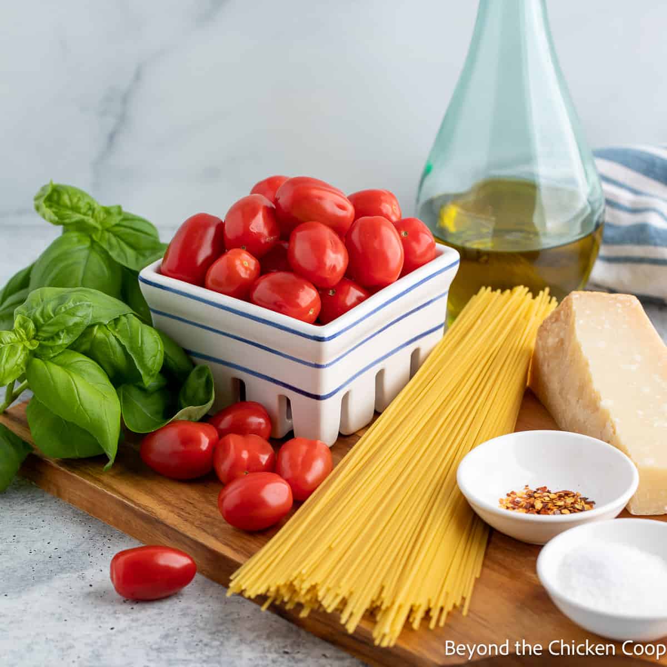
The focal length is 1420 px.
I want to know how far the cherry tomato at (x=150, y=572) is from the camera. Around 58.4 cm
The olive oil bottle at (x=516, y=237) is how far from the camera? Around 78.5 cm
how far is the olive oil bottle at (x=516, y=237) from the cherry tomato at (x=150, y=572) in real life Around 30.7 cm
